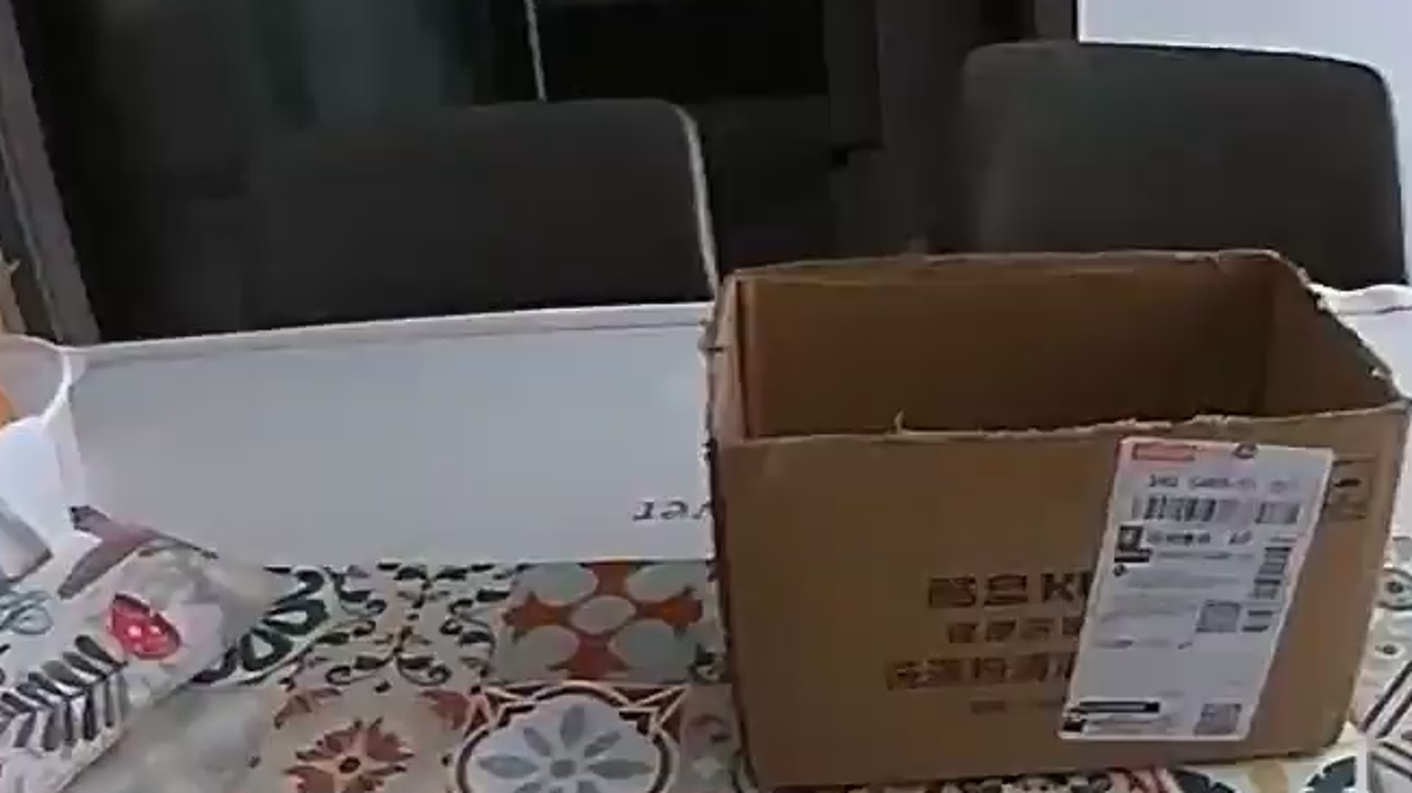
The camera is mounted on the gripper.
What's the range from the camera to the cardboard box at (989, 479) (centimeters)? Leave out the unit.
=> 43.0
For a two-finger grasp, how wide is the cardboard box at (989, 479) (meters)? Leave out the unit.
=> 0.235
